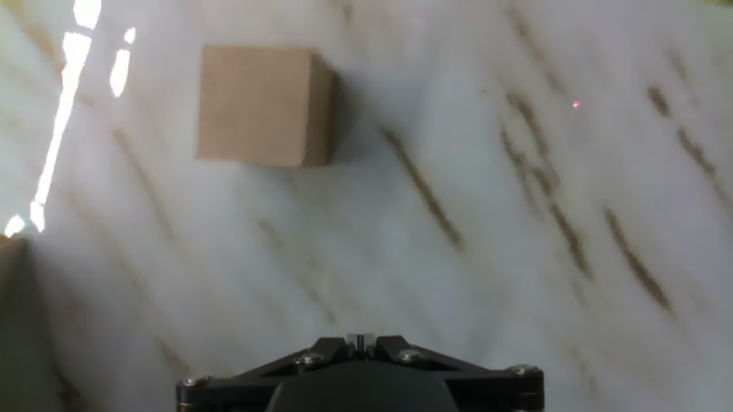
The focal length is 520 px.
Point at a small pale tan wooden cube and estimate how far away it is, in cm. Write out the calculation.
Pixel: (266, 84)
Edge pixels: (264, 163), (269, 48)
Size in the image = sqrt((269 - 264)^2 + (163 - 48)^2) = 115 px
True size: about 5.9 cm
Depth = focal length * true size / size in the image = 520 * 5.9 / 115 = 26.7 cm
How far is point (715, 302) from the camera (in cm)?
29.9
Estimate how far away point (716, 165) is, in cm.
29.4
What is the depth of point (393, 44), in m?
0.313
